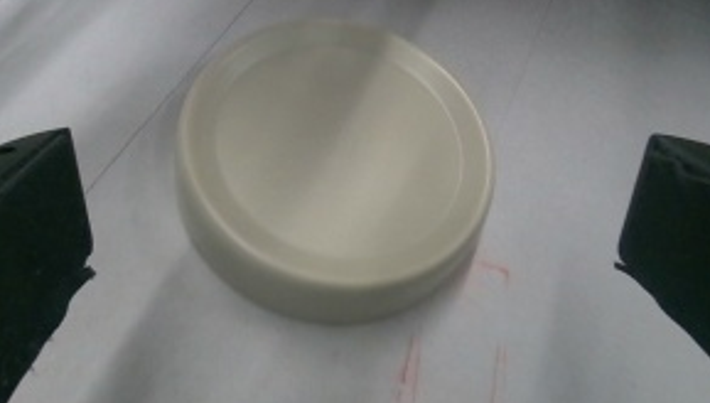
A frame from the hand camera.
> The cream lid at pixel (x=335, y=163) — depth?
about 0.132 m
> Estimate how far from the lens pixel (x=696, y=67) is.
about 0.207 m
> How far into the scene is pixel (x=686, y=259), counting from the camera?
about 0.078 m
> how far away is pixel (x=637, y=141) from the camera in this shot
about 0.183 m
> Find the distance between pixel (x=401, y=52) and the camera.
about 0.152 m
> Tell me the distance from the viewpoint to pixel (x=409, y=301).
about 0.134 m
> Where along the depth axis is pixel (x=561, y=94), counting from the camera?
about 0.186 m
